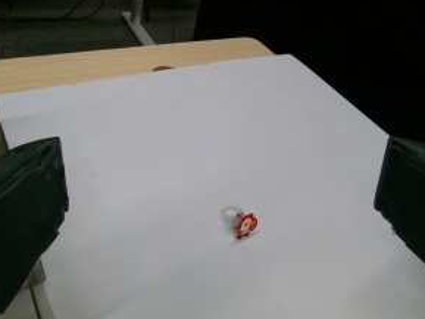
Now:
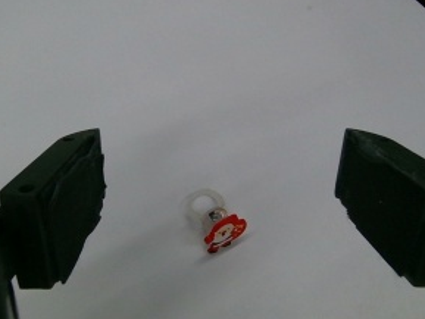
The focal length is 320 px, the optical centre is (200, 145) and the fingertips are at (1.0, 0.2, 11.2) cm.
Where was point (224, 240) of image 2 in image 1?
[246, 230]
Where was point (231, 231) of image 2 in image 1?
[250, 224]
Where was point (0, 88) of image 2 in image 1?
[112, 146]
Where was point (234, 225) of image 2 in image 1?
[251, 220]
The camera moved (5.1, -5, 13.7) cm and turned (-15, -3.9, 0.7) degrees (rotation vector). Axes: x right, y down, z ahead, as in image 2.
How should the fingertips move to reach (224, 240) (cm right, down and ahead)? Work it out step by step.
Same point in image 1: (246, 230)
Lens distortion: small
Without the rotation = (246, 230) rotated by (15, 3.9, -0.7) degrees = (267, 144)
Parallax in y = 144 - 240 = -96 px
Pixels from centre = 144 - 145 = -1 px
Depth = (focal length * move down - pixels from centre * move ahead) / parallax = (320 * (-5) - (-1) * 13.7) / (-96) = (-1600 - (-13.7)) / (-96) = -1586.3 / (-96) = 16.5 cm
Right of the camera = (x - centre x) * depth / focal length = (224 - 200) * 16.5 / 320 = 1.2 cm
Down from the camera = (y - centre y) * depth / focal length = (240 - 145) * 16.5 / 320 = 4.9 cm
From the fingertips = (right, down, depth) - fingertips = (1.2, 4.9, 16.5) - (1.0, 0.2, 11.2) = (0.2, 4.7, 5.3) cm
Would the fingertips close on that exact spot? no
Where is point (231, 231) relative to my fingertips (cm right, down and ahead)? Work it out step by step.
Same point in image 1: (250, 224)
Lens distortion: small
Without the rotation = (250, 224) rotated by (15, 3.9, -0.7) degrees = (271, 138)
Parallax in y = 138 - 231 = -93 px
Pixels from centre = 138 - 145 = -7 px
Depth = (focal length * move down - pixels from centre * move ahead) / parallax = (320 * (-5) - (-7) * 13.7) / (-93) = (-1600 - (-95.9)) / (-93) = -1504.1 / (-93) = 16.2 cm
Right of the camera = (x - centre x) * depth / focal length = (231 - 200) * 16.2 / 320 = 1.6 cm
Down from the camera = (y - centre y) * depth / focal length = (231 - 145) * 16.2 / 320 = 4.4 cm
From the fingertips = (right, down, depth) - fingertips = (1.6, 4.4, 16.2) - (1.0, 0.2, 11.2) = (0.6, 4.2, 5.0) cm
Would the fingertips close on that exact spot? no
